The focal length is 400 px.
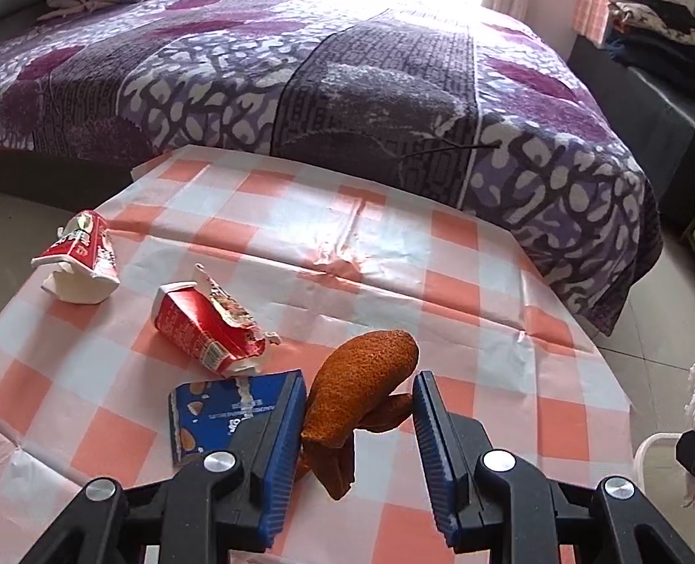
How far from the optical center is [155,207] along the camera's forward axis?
1.344ft

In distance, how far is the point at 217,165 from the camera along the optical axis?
1.600ft

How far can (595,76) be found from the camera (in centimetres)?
150.4

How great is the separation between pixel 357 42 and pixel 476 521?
2.351 ft

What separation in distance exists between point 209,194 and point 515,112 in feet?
1.387

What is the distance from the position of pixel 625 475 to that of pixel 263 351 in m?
0.326

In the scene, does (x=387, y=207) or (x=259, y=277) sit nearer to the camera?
(x=259, y=277)

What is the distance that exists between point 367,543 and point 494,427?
13.5cm

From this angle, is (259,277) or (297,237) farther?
(297,237)

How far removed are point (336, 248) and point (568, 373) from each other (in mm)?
255

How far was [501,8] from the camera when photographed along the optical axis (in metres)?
1.748

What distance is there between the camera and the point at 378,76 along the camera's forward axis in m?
0.519

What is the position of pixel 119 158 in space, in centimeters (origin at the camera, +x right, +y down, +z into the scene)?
(-39.3, -21.2, 59.2)

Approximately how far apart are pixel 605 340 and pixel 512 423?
570 millimetres

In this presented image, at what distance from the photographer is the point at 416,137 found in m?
0.483

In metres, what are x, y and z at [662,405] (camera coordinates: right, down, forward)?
(0.630, 0.248, 0.600)

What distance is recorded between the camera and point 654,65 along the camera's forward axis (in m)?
1.121

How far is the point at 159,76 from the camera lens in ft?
1.701

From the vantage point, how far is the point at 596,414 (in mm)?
301

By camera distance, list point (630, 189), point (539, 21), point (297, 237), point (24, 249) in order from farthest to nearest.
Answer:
point (539, 21)
point (24, 249)
point (630, 189)
point (297, 237)

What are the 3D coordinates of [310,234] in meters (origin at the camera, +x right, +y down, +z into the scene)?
(-0.037, -0.048, 0.403)

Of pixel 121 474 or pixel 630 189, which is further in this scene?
pixel 630 189

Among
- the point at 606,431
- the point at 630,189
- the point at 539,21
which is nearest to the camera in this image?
the point at 606,431
